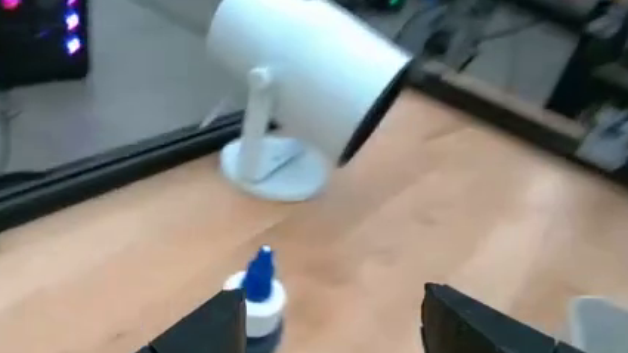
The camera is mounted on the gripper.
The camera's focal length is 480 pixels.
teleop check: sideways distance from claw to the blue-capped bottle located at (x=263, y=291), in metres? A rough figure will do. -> Left by 0.02 metres.
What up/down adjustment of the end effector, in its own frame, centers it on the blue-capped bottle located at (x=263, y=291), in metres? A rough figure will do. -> Down by 0.05 metres.
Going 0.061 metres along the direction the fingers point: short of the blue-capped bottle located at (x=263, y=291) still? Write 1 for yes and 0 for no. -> 1
